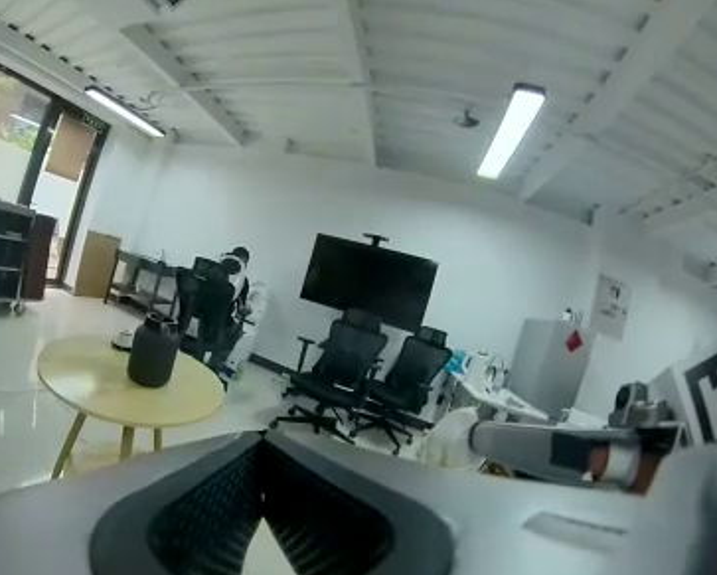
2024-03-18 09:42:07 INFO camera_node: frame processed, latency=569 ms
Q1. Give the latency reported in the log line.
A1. The reported latency is 569 ms.

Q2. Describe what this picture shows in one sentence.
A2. A tilted wide-angle view of a white room shows a round table with a dark jar-like container on it, black office chairs, a large wall-mounted screen and parts of a robot or gripper in the foreground.

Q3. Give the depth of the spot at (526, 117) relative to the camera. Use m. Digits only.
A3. 1.74

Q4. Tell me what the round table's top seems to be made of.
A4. It seems to be made of light-coloured wood or a wood-look material.

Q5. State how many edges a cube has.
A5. A cube has 12 edges.

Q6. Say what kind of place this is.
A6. It looks like an indoor office or lab space with white walls and a shiny, pale floor.

